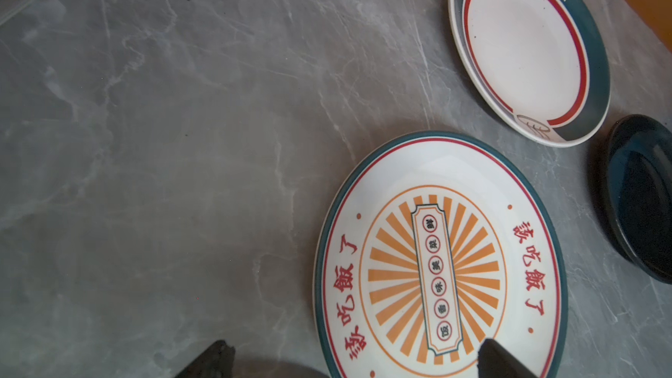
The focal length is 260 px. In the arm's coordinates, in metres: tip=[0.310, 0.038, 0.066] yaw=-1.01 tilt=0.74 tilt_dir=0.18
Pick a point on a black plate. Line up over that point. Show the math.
Black plate: pixel (651, 183)
Spot straight below the gripper: (329, 333)
Offset right in the picture ≈ 0.336 m
Offset up in the picture ≈ 0.105 m
Picture right, in the arm's axes = (cos(yaw), sin(yaw)) = (cos(-1.01), sin(-1.01)) = (0.532, -0.847)
Picture up, in the arm's axes = (-sin(yaw), cos(yaw)) = (0.847, 0.532)
Move = offset right * picture right + offset up * picture up = 0.336 * (0.532, -0.847) + 0.105 * (0.847, 0.532) = (0.268, -0.229) m
Goal = tip + move = (0.310, 0.038) + (0.268, -0.229) = (0.578, -0.191) m
Length of the move = sqrt(0.268^2 + (-0.229)^2) = 0.353 m
Lined up already (within 0.02 m)? 0.353 >= 0.02, so no
